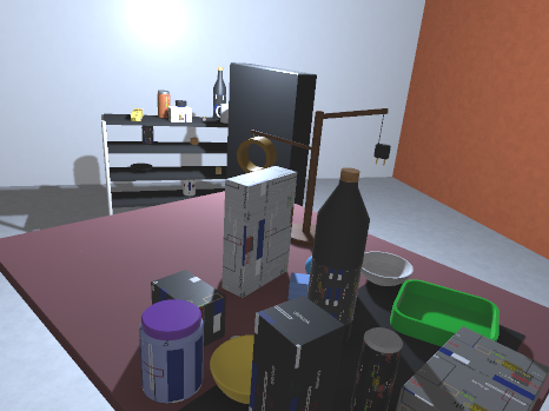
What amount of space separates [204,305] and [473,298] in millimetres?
561

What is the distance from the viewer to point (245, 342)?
0.69m

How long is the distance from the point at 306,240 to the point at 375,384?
0.59 m

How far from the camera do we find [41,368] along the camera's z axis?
1733 millimetres

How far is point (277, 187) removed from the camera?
87.3 cm

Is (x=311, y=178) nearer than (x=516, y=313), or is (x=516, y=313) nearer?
(x=516, y=313)

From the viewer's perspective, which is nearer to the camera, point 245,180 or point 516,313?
point 245,180

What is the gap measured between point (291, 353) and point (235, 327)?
36.2 cm

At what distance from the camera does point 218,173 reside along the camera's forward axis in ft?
8.86

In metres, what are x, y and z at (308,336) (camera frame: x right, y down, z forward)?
(0.036, 0.139, 0.452)

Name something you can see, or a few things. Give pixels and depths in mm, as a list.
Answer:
- can (376, 375): 559 mm
- jar (171, 350): 574 mm
- box (473, 400): 566 mm

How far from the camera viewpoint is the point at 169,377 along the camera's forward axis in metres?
0.59

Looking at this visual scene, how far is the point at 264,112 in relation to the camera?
6.675ft

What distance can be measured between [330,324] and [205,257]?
60.7cm

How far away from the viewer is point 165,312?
608mm

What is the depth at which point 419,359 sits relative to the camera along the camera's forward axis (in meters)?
0.73

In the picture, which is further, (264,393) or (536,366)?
(536,366)

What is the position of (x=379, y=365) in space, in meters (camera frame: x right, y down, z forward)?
(0.139, 0.212, 0.553)
